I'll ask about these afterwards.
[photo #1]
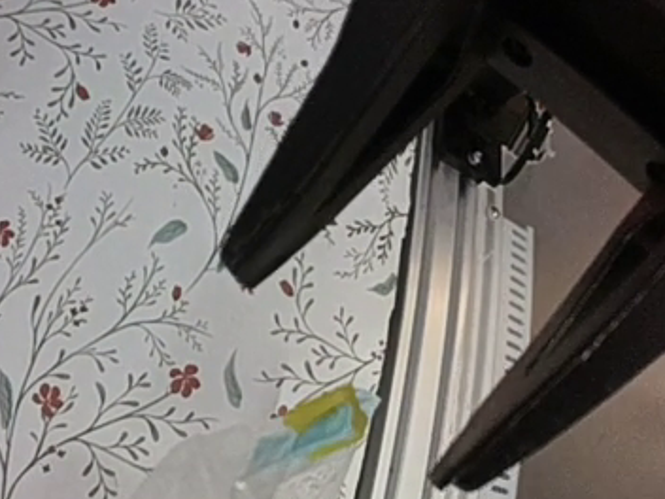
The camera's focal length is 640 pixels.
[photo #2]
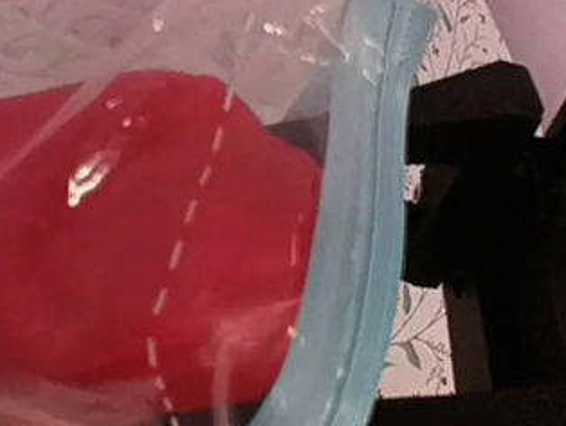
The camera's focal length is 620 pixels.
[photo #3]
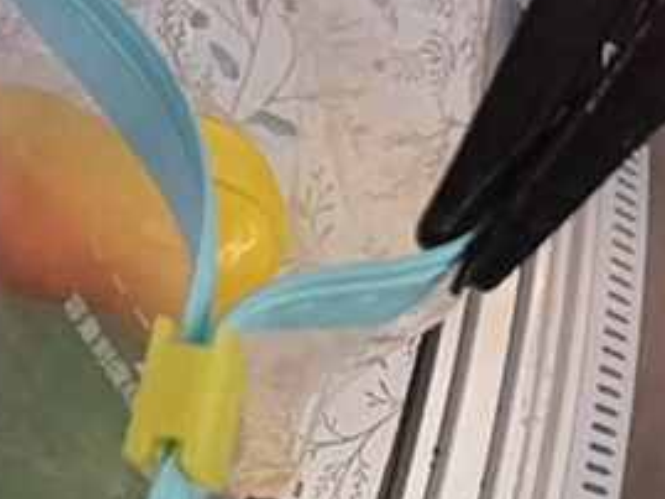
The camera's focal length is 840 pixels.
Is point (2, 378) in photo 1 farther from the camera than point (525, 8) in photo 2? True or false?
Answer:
False.
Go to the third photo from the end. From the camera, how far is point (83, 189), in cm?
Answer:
33.1 cm.
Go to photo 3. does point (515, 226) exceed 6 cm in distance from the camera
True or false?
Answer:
True.
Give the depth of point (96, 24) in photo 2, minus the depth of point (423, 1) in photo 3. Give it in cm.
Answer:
-16.7 cm.
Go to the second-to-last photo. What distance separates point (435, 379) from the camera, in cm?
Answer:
44.6 cm.
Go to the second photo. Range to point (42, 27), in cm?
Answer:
28.8 cm.
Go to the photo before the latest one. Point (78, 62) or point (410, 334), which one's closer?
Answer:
Point (78, 62).
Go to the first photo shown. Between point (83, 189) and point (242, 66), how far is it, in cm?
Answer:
15.1 cm.
